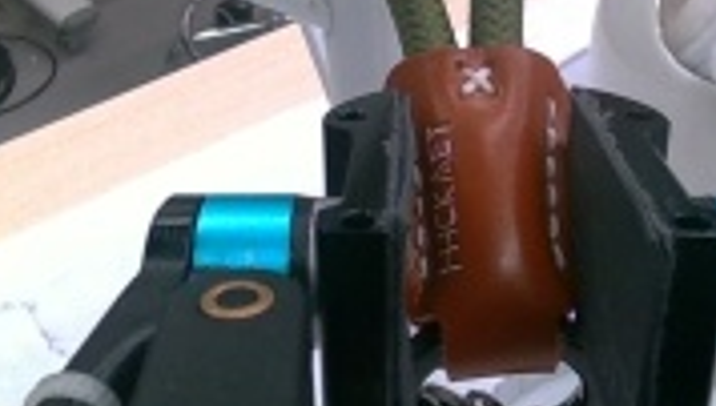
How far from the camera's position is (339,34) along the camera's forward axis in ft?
0.549

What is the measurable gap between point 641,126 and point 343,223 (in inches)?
1.59

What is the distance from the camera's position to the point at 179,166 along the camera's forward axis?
0.335 meters

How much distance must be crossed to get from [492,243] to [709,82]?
13.6 cm

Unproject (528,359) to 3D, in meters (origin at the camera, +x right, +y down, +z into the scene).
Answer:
(0.020, 0.018, 0.100)

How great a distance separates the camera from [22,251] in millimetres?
308

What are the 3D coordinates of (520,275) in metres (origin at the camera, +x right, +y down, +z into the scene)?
(0.018, 0.008, 0.097)

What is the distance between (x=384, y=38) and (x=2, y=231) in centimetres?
20.5

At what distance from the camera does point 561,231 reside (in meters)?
0.100

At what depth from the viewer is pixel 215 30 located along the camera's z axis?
4.598 ft

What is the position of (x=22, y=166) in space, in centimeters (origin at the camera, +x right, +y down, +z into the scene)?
(-13.0, -1.4, 34.5)

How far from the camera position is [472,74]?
107 mm

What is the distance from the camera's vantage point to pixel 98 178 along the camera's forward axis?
0.335m

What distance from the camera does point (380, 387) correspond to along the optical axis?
0.085 m

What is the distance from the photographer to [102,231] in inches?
12.34

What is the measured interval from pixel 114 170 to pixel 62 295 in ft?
0.199

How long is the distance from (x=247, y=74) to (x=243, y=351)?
0.321 m

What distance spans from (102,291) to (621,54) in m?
0.181
